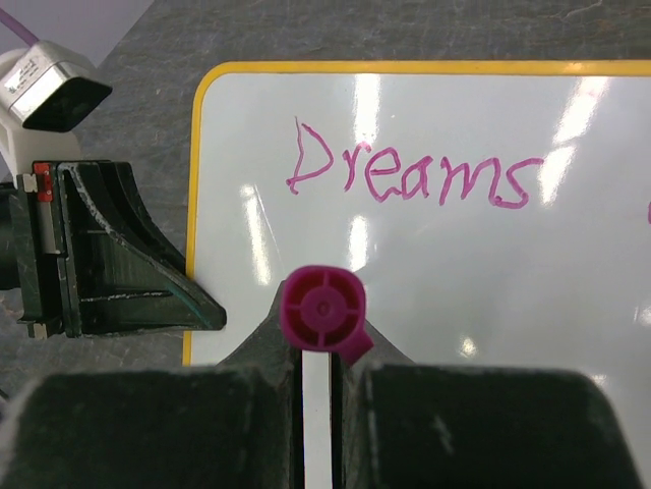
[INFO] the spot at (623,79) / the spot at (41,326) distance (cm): 29.3
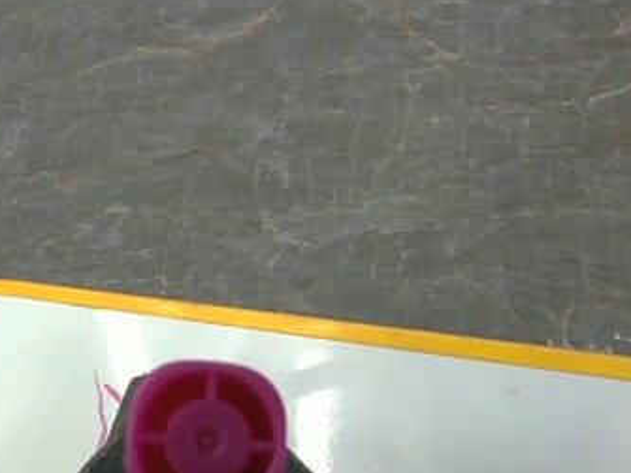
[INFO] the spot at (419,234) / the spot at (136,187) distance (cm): 20.7
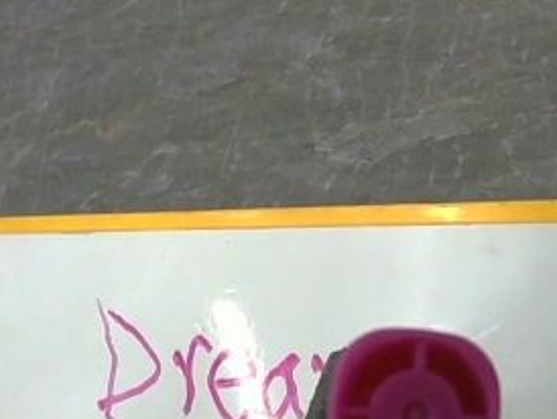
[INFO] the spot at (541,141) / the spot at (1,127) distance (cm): 41.6
